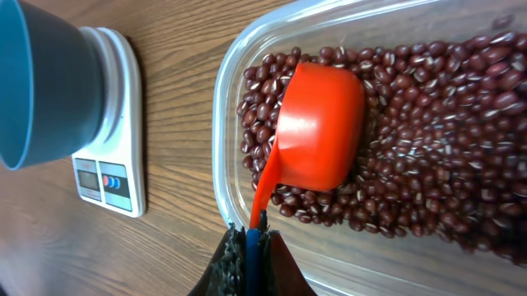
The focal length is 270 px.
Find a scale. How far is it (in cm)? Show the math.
Position in the image: (109, 160)
Endpoints: (103, 28), (110, 209)
Size in the image = √((110 − 103)² + (209 − 28)²) = 181 px
Physical size ≈ 21.4 cm
Distance = focal length × physical size ÷ size in the image = 270 × 21.4 ÷ 181 = 31.9 cm
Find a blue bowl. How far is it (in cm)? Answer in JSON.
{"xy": [52, 85], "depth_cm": 22.3}
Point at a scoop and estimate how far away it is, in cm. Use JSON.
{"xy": [319, 127], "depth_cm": 11.6}
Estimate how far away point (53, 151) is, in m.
0.254
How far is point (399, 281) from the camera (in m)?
0.157
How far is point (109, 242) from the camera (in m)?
0.367
